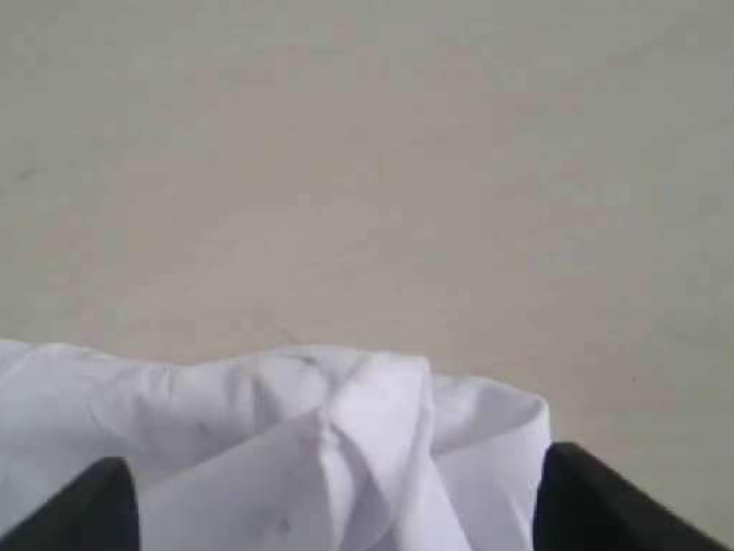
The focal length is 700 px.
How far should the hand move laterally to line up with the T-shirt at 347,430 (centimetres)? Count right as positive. 0.3
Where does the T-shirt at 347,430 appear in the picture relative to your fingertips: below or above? above
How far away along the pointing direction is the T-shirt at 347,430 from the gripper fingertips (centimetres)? 4.3
